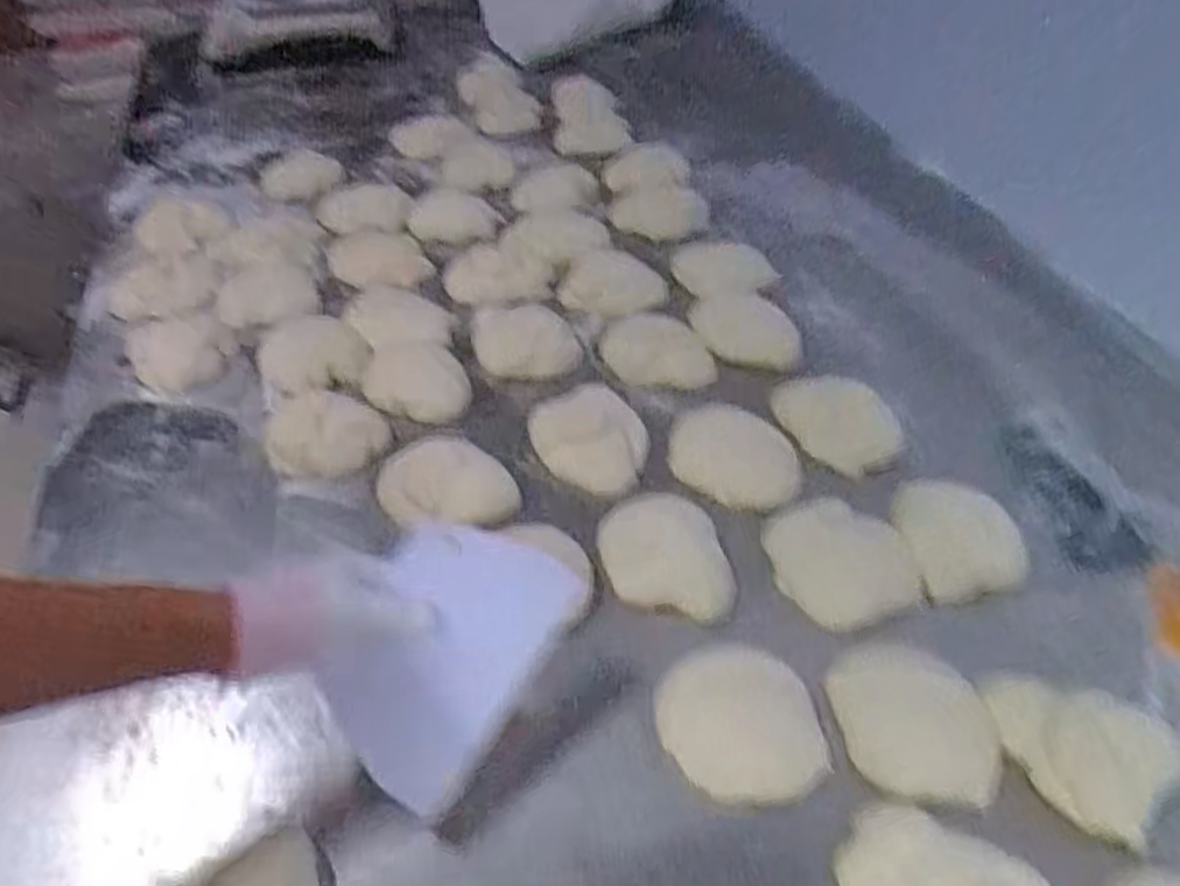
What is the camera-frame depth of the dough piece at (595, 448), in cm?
81.2
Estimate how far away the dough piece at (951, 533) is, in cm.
70.8
